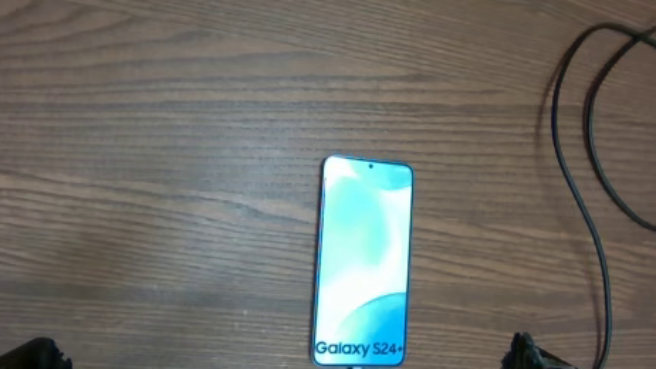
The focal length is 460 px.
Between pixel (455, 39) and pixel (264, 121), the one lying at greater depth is pixel (455, 39).
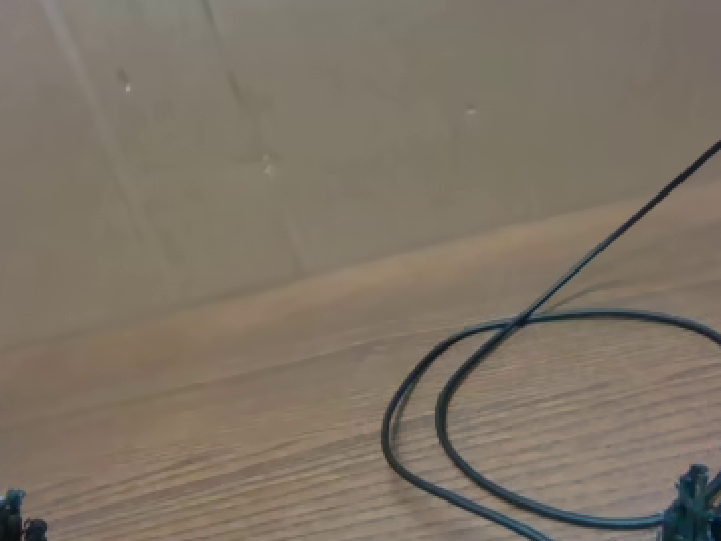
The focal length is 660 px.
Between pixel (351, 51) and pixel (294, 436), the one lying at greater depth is pixel (351, 51).
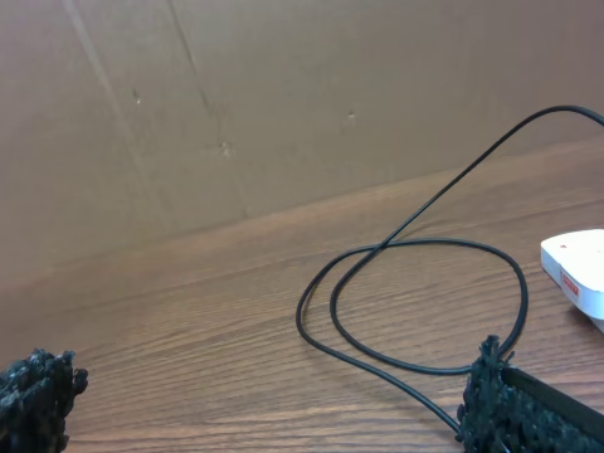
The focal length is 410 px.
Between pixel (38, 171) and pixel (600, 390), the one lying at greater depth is pixel (38, 171).
